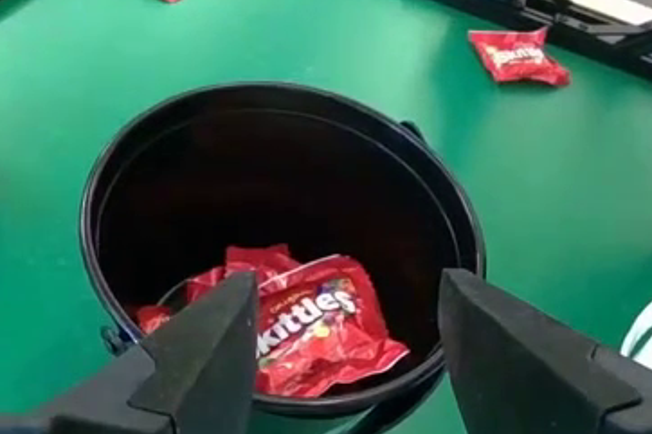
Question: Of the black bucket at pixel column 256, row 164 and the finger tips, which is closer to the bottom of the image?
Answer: The finger tips.

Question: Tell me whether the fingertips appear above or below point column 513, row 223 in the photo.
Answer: Below.

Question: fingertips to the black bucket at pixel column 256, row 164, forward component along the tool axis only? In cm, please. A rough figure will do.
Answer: 17 centimeters.

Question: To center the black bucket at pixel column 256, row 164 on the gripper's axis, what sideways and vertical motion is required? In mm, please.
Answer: Left by 32 millimeters / down by 24 millimeters.

